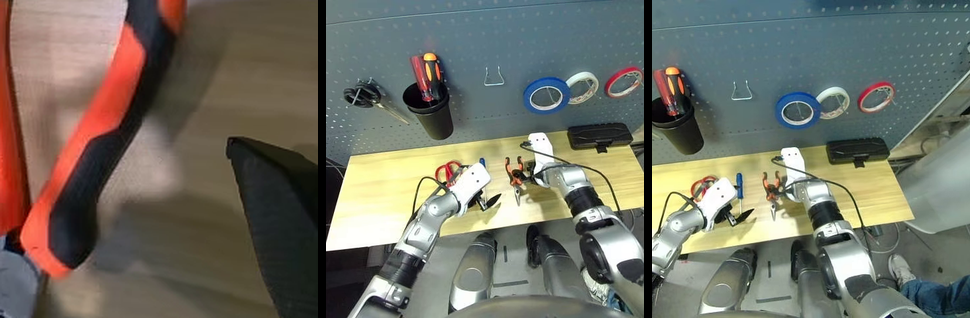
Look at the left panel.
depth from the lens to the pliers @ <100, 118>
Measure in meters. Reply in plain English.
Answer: The camera is separated from the pliers @ <100, 118> by 0.154 meters.
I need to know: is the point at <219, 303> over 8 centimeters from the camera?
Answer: Yes.
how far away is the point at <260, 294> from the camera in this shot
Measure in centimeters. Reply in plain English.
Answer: The point at <260, 294> is at a depth of 17.1 centimeters.
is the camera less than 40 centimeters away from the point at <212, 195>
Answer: Yes.
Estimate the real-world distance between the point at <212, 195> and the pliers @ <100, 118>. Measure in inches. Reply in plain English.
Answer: The distance from the point at <212, 195> to the pliers @ <100, 118> is 1.6 inches.
